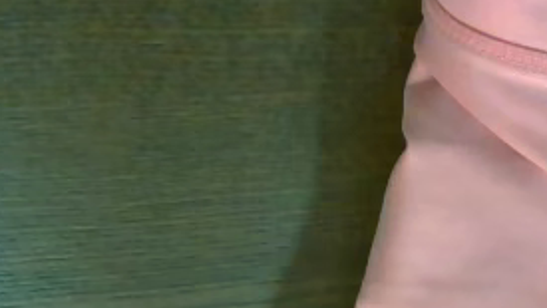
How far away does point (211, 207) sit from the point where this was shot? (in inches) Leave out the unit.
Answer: 7.9
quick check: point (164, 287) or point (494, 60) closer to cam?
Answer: point (494, 60)
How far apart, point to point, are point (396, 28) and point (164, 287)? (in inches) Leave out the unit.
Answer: 4.3
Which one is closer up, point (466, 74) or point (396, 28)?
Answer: point (466, 74)
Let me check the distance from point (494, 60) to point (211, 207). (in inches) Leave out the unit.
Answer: 3.6
